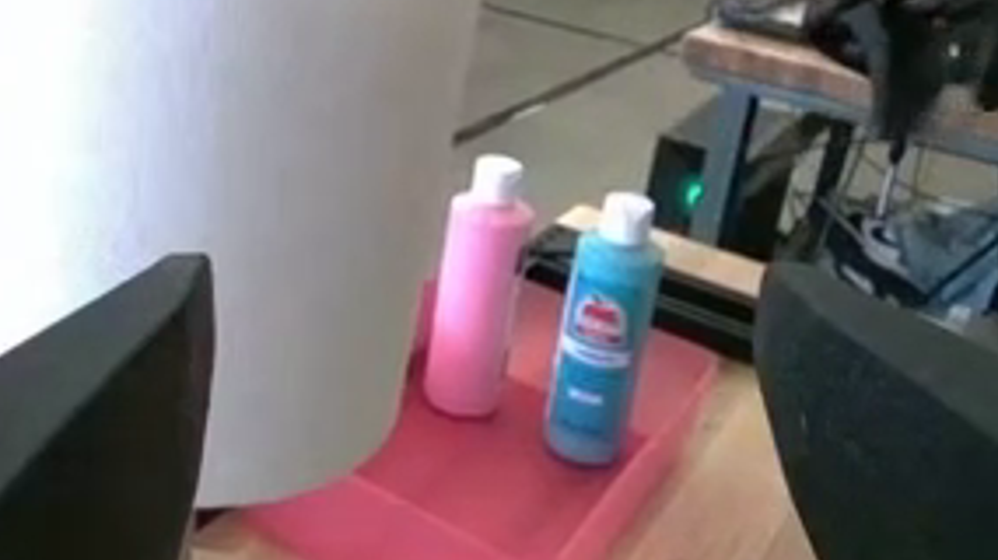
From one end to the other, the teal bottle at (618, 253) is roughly 167 millimeters.
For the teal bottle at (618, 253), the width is 52 millimeters.
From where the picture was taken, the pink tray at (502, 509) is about 639 millimeters away.
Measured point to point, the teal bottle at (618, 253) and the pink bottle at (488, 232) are 79 millimeters apart.
